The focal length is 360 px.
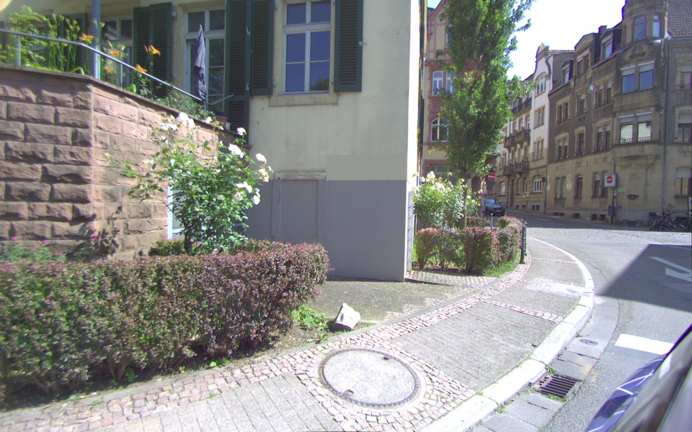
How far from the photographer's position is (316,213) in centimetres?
656

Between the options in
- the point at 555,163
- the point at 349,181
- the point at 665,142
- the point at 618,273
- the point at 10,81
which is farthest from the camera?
the point at 555,163

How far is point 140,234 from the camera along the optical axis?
14.0 ft

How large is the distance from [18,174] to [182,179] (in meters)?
1.57

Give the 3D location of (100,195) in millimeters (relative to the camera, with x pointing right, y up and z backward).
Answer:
(-2510, 165, -3722)

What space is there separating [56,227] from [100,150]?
2.77 ft

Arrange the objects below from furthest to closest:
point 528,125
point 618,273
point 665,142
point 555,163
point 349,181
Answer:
point 528,125 → point 555,163 → point 665,142 → point 618,273 → point 349,181

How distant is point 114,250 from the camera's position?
3875 millimetres

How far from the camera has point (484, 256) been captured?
22.9 feet

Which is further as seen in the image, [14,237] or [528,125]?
[528,125]

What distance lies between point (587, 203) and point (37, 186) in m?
35.0

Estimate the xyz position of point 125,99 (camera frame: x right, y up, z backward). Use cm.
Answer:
(-243, 122, -404)

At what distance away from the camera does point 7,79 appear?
10.9 feet

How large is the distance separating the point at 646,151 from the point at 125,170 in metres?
30.4

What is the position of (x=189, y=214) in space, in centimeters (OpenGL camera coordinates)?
(-139, -2, -328)

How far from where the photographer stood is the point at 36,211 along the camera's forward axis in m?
3.45

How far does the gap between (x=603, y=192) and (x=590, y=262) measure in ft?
74.3

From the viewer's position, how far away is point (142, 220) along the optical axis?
4.28 m

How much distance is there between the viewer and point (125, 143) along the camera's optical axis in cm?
401

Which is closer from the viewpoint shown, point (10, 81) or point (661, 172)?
point (10, 81)

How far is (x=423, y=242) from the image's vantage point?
723 centimetres

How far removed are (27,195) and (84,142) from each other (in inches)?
27.1
